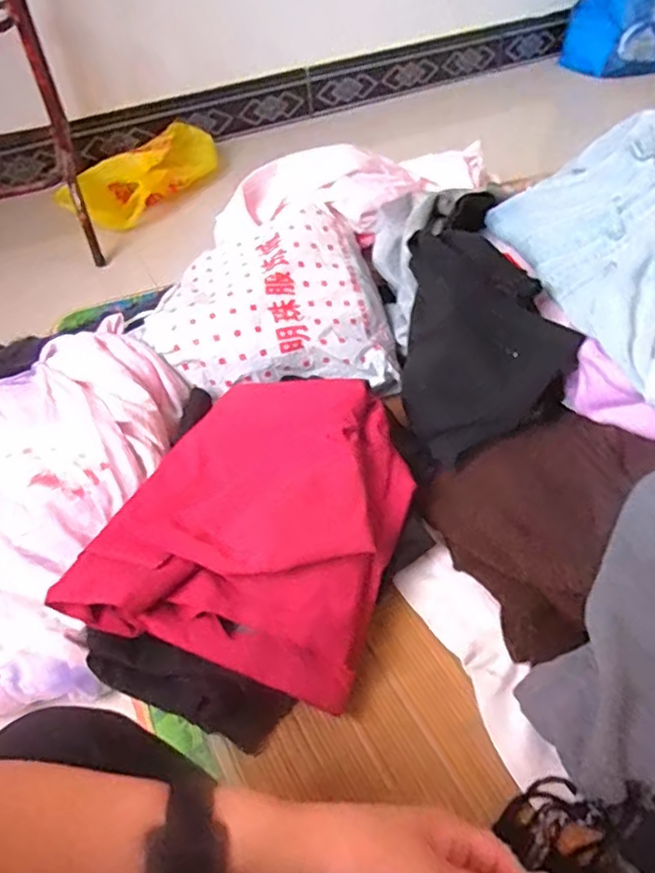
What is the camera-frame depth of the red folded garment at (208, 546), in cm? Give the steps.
Edge pixels: (358, 380), (252, 680)
True span across the line of sight: about 32.6 cm
Apparent span = sqrt((358 - 252)^2 + (680 - 380)^2) = 318 px
Focal length: about 650 px
Depth = focal length * true span / apparent span = 650 * 32.6 / 318 = 66.6 cm
